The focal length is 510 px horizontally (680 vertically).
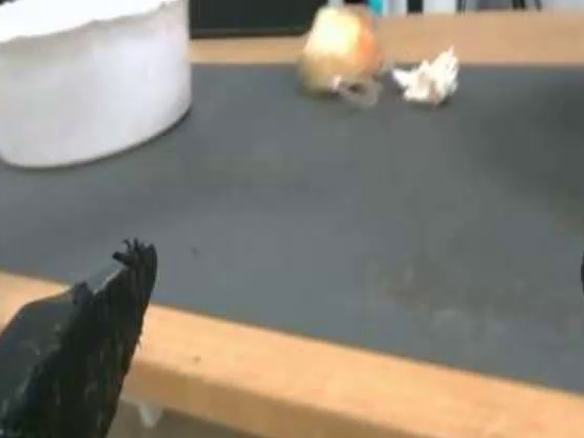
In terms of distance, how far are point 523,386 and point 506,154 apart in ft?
0.67

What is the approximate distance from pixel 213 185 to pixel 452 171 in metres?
0.18

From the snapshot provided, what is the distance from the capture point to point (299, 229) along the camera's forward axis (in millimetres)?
338

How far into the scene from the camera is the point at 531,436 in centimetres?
19.1

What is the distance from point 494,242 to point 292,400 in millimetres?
146

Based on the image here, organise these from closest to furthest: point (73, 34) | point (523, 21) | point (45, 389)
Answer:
point (45, 389) → point (73, 34) → point (523, 21)

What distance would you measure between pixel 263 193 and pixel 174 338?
0.13 metres

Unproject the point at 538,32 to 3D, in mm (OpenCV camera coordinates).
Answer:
(305, -173, 617)

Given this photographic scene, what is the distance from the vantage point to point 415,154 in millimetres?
399

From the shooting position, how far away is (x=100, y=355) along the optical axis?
101 mm

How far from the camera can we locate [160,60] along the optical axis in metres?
0.48

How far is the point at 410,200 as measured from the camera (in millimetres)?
346

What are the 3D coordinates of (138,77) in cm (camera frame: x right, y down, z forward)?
(-13.3, -9.3, 46.8)

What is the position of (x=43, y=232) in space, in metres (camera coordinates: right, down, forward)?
(-0.176, 0.008, 0.378)

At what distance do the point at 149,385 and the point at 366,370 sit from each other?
11.6 cm

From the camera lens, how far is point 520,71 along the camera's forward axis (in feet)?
1.68

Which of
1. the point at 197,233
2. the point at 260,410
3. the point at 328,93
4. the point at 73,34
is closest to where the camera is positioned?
the point at 260,410

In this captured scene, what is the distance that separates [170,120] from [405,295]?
1.032 ft

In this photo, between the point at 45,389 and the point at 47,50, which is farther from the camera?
the point at 47,50

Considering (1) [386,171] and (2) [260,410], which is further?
(1) [386,171]

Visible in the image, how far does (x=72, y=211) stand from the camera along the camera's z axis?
0.40 m

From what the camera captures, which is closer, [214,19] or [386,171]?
[386,171]

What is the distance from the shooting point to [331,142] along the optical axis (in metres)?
0.43
